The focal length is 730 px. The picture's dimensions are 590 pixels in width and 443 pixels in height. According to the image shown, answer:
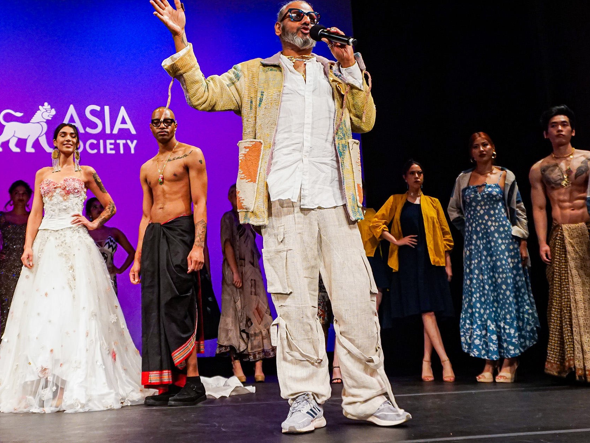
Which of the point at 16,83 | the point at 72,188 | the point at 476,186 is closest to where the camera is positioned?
the point at 72,188

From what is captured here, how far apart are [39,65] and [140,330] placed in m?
2.53

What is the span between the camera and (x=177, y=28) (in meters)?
2.64

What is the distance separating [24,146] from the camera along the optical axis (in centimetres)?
623

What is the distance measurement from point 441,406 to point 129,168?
152 inches

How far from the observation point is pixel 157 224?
427 cm

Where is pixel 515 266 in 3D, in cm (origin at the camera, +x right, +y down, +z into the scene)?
(147, 30, 520)

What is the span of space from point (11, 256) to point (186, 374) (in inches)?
94.0

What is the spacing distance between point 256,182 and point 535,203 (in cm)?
274

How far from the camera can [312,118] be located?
2923mm

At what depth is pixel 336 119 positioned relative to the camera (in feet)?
9.74

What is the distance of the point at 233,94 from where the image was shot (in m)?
2.95

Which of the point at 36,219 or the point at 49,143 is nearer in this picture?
the point at 36,219

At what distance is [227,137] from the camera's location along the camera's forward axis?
22.1 feet

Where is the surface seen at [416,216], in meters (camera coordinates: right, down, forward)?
(0.91, -0.04, 5.75)

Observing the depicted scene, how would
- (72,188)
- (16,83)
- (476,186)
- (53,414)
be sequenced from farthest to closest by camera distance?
(16,83) > (476,186) > (72,188) > (53,414)

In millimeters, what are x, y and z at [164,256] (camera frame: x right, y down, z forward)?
(-751, 204, 4186)

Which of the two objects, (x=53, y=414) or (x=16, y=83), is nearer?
(x=53, y=414)

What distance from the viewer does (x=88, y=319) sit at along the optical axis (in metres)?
4.12

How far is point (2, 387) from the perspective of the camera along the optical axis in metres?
4.03

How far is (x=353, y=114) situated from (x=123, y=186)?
12.4 ft

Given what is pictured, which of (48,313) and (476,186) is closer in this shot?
(48,313)

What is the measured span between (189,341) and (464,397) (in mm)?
1488
